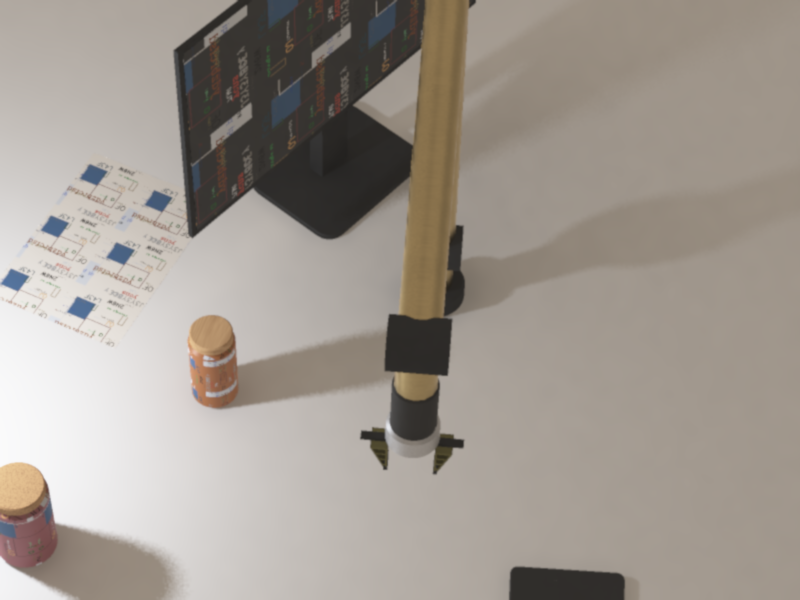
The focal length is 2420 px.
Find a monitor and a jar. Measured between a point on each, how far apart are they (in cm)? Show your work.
Monitor: pixel (293, 108), depth ~ 337.0 cm
Jar: pixel (213, 361), depth ~ 324.6 cm
Difference across the image ~ 36.3 cm
Depth difference = 337.0 - 324.6 = 12.4 cm
Distance = sqrt(difference across the image**2 + depth difference**2) = sqrt(36.3**2 + 12.4**2) = 38.4 cm
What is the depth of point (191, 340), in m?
3.24
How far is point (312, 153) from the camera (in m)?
3.56
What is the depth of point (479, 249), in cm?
351.6
